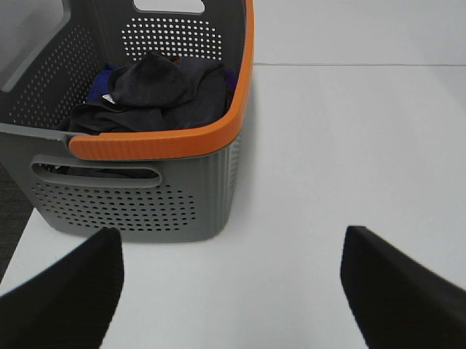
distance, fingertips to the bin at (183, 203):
26 cm
